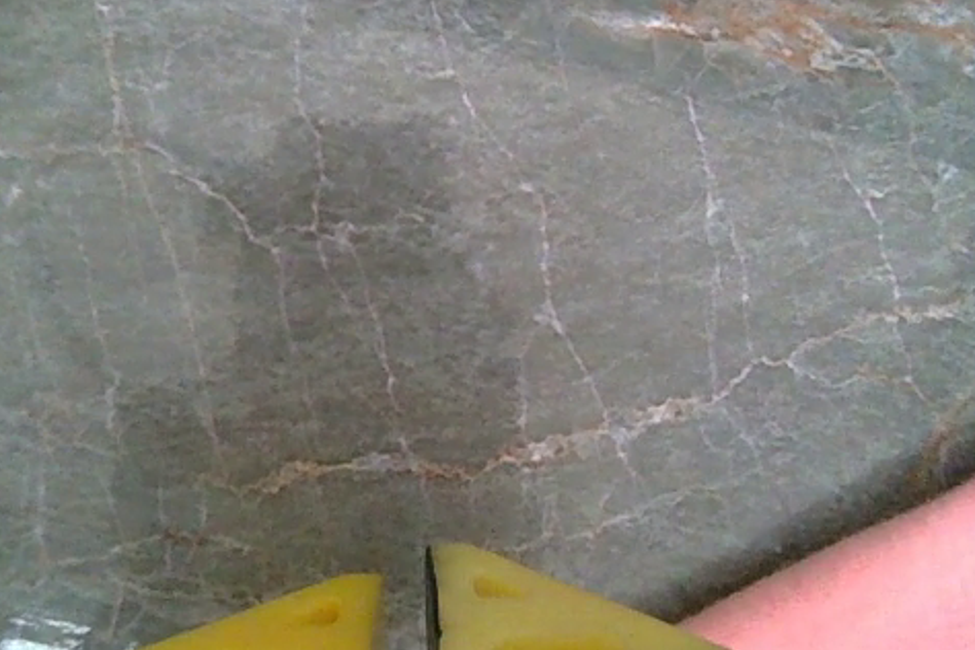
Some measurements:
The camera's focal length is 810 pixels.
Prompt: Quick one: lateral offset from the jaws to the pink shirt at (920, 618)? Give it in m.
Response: 0.068 metres to the right.

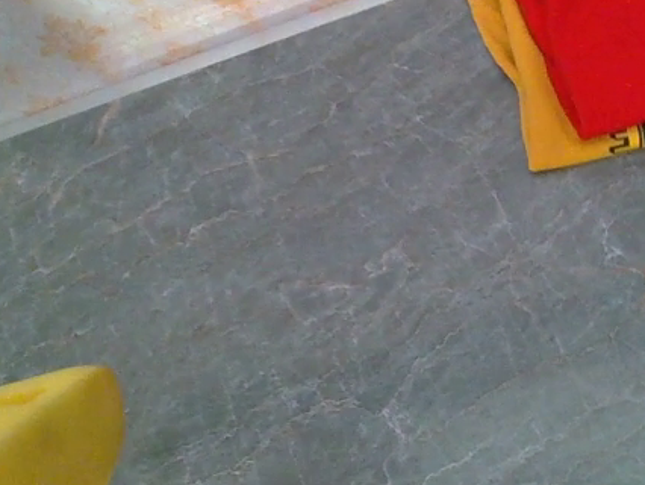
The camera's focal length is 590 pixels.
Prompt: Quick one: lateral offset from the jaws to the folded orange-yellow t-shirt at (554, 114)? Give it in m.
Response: 0.089 metres to the right.

